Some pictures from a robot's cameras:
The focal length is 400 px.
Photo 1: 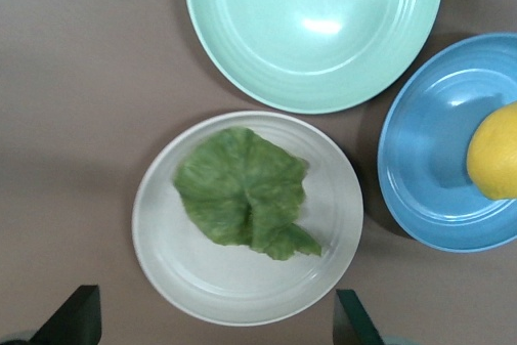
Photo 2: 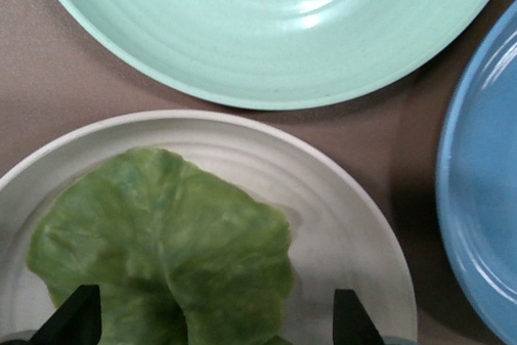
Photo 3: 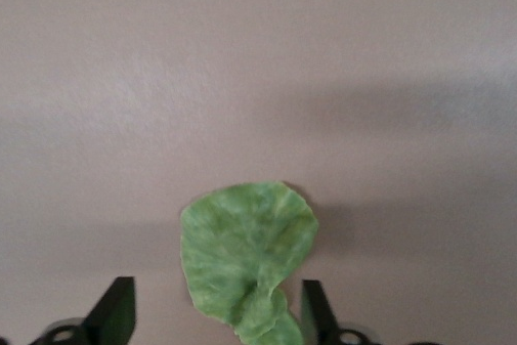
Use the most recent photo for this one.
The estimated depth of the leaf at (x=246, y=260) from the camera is 26.3 centimetres.
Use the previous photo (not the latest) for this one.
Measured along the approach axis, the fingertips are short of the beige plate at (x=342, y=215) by 0.7 centimetres.
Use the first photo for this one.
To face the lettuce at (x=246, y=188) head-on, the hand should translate 1.3 centimetres right and 2.1 centimetres up.
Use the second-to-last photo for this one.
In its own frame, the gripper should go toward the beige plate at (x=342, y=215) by 5.2 centimetres right and 3.8 centimetres up.
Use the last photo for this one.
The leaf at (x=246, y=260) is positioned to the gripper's right.
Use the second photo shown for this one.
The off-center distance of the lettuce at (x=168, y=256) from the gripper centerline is 2.0 centimetres left.
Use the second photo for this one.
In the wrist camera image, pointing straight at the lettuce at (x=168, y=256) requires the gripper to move up.
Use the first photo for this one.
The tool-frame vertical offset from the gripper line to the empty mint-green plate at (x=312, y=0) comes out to 17.5 centimetres up.
